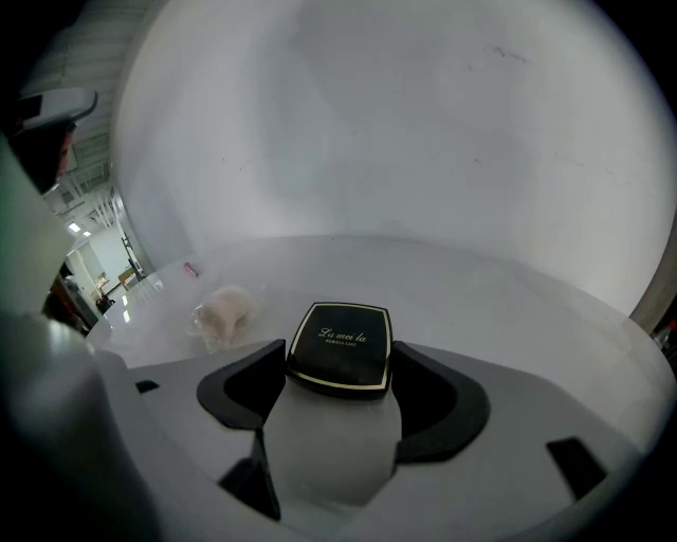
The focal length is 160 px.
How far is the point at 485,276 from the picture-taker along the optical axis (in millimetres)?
181

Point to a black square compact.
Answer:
(342, 346)

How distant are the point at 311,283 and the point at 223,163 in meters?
0.380

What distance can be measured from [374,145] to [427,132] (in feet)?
0.267

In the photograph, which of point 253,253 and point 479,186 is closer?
point 479,186

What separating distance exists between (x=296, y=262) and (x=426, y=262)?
0.204m

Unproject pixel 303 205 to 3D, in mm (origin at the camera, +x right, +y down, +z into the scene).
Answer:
(-74, -122, 308)

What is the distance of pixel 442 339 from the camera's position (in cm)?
12.7

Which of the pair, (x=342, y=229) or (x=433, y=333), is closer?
(x=433, y=333)

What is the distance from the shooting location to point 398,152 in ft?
0.673

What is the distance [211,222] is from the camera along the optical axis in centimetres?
43.6

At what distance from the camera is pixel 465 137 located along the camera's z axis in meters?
0.157

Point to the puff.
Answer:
[222, 312]

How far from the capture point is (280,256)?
0.933 feet

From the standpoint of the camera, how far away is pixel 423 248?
0.829 feet

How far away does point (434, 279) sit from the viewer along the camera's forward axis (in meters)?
0.189

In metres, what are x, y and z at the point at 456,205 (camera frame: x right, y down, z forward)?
(0.187, -0.098, 0.217)

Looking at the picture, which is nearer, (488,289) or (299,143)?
(488,289)

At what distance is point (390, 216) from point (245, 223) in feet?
1.184
